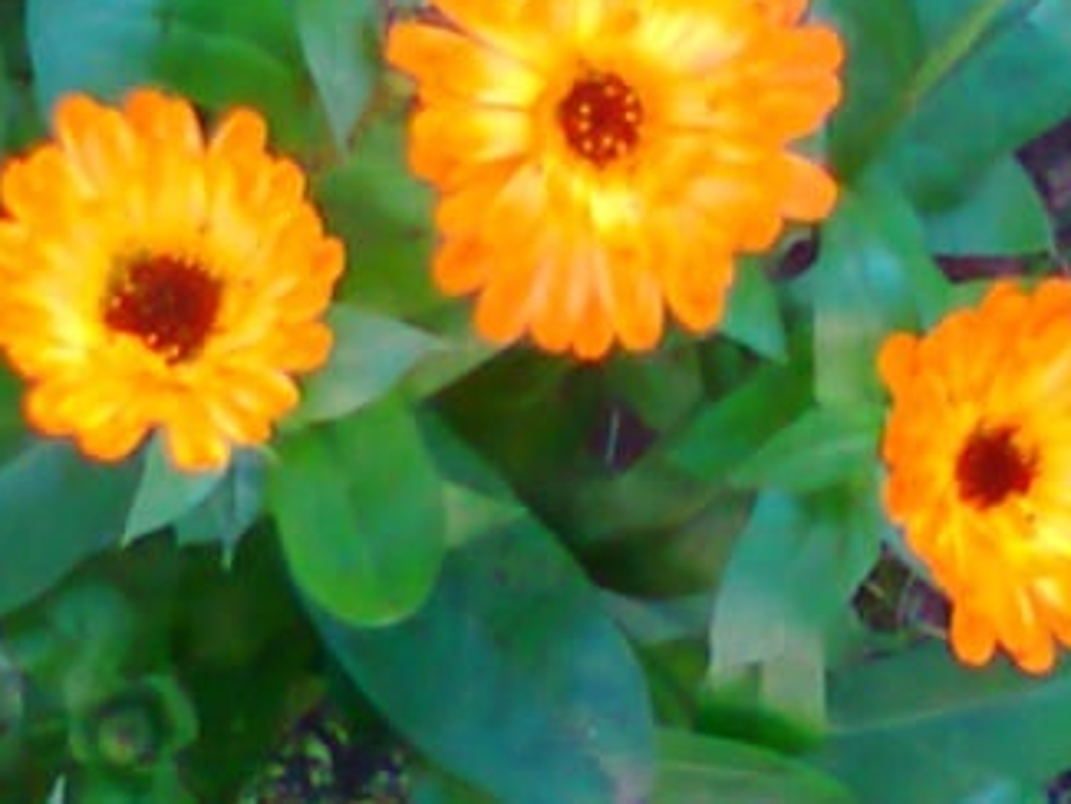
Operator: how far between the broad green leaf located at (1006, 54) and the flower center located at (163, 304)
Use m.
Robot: 0.153 metres.
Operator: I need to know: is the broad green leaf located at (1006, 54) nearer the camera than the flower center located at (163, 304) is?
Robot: No.
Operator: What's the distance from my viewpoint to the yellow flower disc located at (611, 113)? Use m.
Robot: 0.536 metres.
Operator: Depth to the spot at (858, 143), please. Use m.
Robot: 0.605 metres.
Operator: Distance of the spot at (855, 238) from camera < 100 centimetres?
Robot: Yes.
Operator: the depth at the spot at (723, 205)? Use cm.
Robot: 53.1 centimetres.
